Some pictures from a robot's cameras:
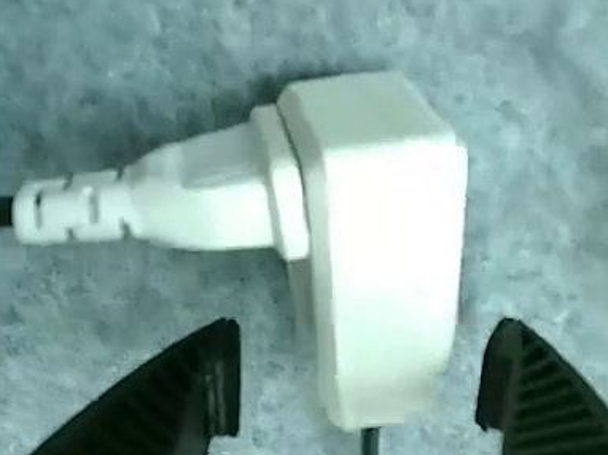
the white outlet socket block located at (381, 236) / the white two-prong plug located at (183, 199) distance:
3 centimetres
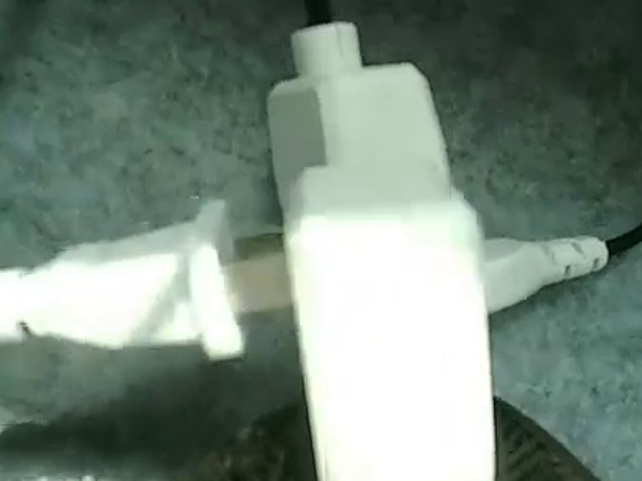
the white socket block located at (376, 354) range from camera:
9 centimetres
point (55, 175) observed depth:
14 centimetres
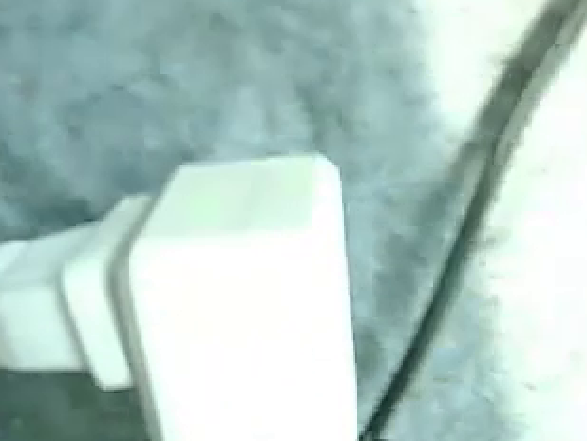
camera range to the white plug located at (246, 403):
9 centimetres
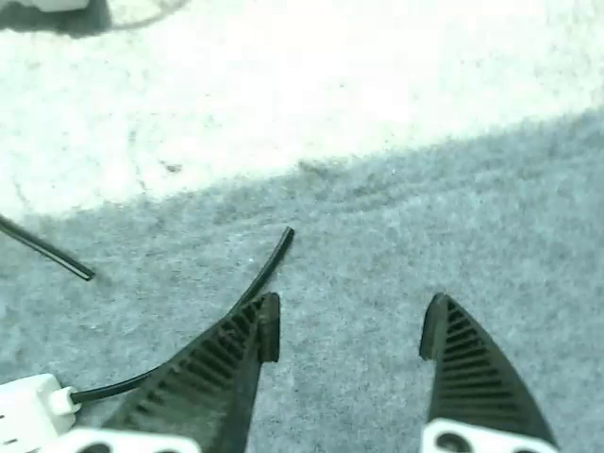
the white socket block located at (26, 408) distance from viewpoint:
18 centimetres
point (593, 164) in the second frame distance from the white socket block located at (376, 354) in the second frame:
10 centimetres
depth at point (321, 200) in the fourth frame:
18 centimetres
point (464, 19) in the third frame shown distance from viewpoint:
13 centimetres
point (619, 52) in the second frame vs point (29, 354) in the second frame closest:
point (29, 354) in the second frame
